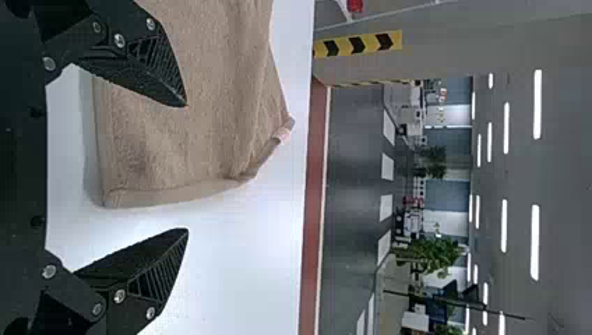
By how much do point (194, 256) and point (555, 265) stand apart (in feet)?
18.666

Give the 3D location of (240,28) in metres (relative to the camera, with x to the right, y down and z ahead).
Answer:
(-0.068, -0.157, 0.343)

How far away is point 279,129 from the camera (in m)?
0.443

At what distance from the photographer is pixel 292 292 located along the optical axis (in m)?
0.520

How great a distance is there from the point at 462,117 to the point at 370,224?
864.6 centimetres

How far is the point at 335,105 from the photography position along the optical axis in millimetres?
3441

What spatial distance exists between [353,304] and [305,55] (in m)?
4.631

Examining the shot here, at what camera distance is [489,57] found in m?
2.146

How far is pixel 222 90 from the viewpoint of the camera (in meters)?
0.326

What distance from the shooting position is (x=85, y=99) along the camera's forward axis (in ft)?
0.691

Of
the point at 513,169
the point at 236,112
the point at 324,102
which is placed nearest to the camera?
the point at 236,112

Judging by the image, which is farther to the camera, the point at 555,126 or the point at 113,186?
the point at 555,126

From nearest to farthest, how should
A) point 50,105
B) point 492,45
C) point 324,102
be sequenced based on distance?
point 50,105, point 492,45, point 324,102

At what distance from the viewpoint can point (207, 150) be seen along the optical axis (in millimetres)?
311

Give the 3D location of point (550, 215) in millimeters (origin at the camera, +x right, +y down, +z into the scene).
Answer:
(3811, 753, 4572)

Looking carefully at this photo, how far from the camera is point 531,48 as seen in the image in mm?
1979

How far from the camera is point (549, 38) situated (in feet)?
6.077

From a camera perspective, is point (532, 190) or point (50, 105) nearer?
point (50, 105)

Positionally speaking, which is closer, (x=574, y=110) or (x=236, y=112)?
(x=236, y=112)

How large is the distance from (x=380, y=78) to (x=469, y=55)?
0.742 m

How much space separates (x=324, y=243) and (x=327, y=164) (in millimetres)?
856

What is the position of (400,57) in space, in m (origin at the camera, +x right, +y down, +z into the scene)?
(0.731, -0.796, 2.218)

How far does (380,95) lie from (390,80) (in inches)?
141.51
